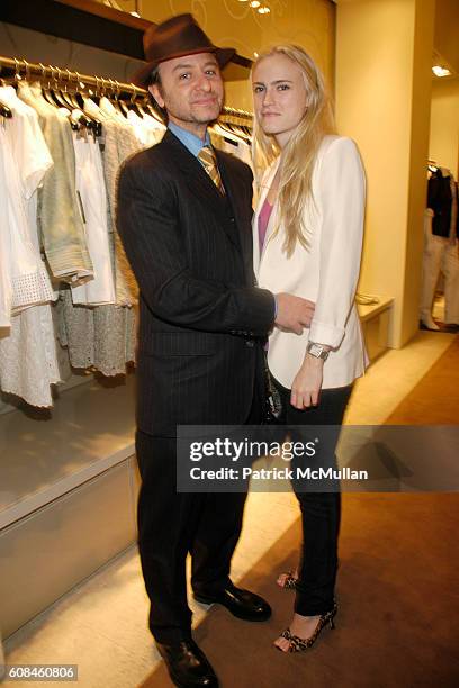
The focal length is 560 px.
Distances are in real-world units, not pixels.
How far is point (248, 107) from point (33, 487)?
8.26ft

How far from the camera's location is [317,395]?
1271mm

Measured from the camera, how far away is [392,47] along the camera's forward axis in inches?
153

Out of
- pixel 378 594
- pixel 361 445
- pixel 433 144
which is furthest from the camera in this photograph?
pixel 433 144

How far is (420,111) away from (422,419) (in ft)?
7.77

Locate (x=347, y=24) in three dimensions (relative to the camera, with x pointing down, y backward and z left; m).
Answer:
(-2.31, -4.02, -0.85)

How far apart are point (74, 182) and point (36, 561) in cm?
113

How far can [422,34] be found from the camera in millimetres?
3928

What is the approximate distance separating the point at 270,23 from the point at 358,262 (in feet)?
9.16

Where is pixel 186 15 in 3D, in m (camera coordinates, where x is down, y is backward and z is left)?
(-0.75, -1.27, 0.10)

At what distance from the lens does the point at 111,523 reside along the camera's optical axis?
1.91 meters

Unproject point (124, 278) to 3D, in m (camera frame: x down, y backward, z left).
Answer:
(-0.22, -1.86, 0.35)

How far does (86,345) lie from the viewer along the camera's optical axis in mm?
1993

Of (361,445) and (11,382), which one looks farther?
(361,445)

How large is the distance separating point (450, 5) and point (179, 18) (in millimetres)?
4855

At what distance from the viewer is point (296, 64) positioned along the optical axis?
122 cm

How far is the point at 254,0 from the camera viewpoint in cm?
323

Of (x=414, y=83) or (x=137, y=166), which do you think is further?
(x=414, y=83)

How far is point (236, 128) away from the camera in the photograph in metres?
2.64

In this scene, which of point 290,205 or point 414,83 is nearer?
point 290,205

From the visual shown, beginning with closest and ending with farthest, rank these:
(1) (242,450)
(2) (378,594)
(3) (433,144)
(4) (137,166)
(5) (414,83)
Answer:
(4) (137,166), (1) (242,450), (2) (378,594), (5) (414,83), (3) (433,144)

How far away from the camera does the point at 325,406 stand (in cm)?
133

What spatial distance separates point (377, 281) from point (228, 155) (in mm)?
3114
